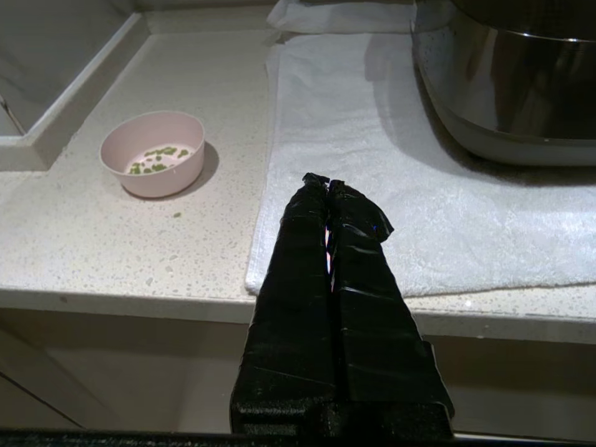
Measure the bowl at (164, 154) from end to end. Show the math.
True span ≈ 12.0 cm
Edges: (100, 154), (203, 154)
Span in pixels = 203 - 100 = 103 px
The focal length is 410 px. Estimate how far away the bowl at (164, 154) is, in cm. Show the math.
Distance from the camera = focal length · true span / span in pixels = 410 · 12.0 / 103 = 47.8 cm
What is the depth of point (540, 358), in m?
0.396
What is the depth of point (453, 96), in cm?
38.6
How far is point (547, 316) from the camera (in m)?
0.335
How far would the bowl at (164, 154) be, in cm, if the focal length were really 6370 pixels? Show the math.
Distance from the camera = focal length · true span / span in pixels = 6370 · 12.0 / 103 = 742.1 cm
